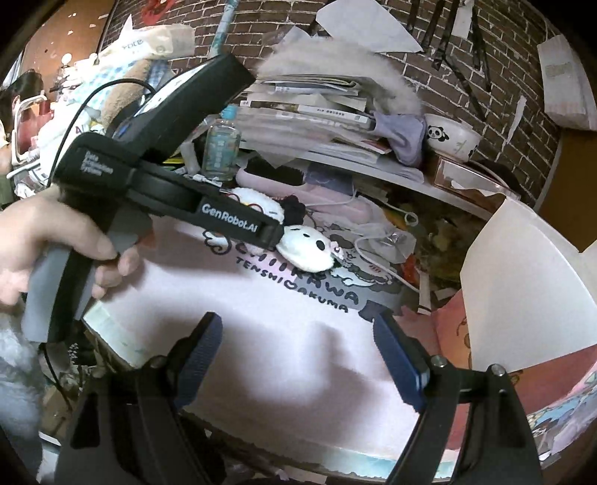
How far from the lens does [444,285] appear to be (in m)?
0.24

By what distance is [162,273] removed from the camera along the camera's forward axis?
157 millimetres

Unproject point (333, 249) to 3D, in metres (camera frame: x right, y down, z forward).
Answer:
(0.030, -0.003, 0.194)

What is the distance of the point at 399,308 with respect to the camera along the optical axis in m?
0.20

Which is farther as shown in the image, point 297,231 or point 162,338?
point 297,231

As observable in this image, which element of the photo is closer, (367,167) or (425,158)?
(367,167)

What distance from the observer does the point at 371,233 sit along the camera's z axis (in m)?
0.28

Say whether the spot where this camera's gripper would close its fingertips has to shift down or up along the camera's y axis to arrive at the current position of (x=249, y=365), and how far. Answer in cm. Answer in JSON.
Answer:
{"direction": "down", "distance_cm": 3.1}

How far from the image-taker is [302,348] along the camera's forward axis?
0.14m

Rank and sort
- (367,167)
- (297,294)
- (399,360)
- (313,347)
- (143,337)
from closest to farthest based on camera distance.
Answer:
(399,360)
(143,337)
(313,347)
(297,294)
(367,167)

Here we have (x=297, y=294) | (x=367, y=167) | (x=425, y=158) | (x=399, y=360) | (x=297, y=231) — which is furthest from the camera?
(x=425, y=158)

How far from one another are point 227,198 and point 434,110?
2.129ft

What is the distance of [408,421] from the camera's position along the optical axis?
0.11m

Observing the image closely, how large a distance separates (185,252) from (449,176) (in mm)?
348

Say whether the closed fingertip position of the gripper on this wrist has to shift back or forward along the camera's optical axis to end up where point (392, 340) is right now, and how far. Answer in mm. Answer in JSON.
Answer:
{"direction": "back", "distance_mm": 39}

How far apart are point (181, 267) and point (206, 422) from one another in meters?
0.12

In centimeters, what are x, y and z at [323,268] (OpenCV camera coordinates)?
(2.1, 1.3, 18.6)

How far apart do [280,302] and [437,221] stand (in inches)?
13.22

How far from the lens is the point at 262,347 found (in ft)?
0.45

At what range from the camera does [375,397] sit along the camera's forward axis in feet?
0.40

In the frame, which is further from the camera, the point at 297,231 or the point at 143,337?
the point at 297,231

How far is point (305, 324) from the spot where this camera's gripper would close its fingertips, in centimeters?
3.4

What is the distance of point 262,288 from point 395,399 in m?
0.13

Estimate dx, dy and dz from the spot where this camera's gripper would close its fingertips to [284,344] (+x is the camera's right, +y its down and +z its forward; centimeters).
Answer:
(-1.0, 2.4, 1.3)

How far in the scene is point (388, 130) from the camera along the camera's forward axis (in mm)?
306

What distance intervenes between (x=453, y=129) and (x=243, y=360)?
396mm

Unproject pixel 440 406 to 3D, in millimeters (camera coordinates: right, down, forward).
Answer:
(43, 47, 48)
